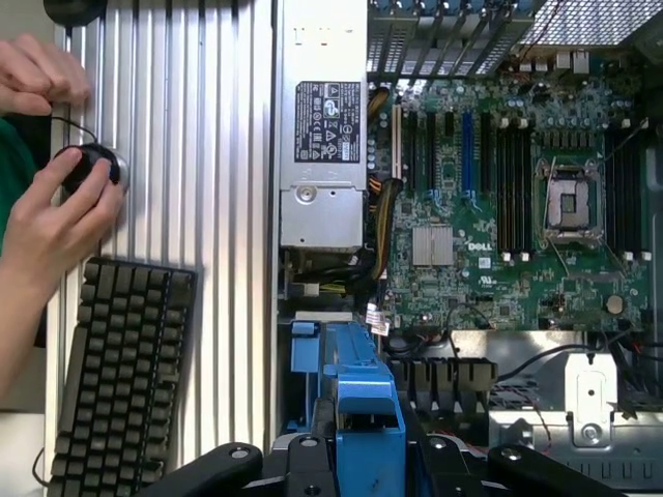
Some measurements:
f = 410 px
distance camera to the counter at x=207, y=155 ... 48 centimeters
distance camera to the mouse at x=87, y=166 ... 44 centimeters
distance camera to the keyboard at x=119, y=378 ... 44 centimeters
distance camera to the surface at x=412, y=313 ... 45 centimeters
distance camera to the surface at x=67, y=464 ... 44 centimeters
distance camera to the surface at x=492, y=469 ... 10 centimeters
